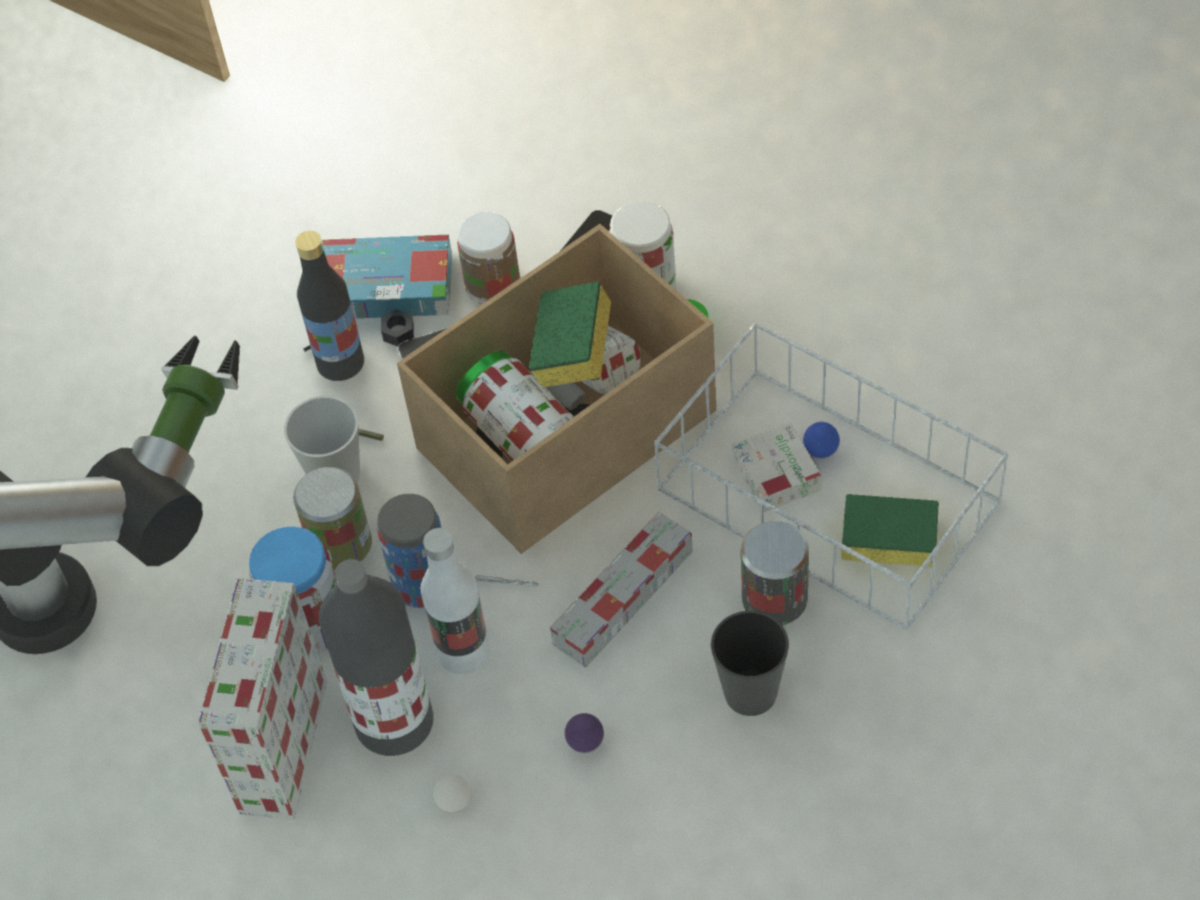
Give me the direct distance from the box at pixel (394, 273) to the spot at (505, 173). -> 0.23 m
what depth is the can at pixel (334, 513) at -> 2.49 m
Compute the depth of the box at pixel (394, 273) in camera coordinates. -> 2.78 m
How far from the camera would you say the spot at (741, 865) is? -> 2.34 m
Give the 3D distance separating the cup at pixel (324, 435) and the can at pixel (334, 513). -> 0.18 m
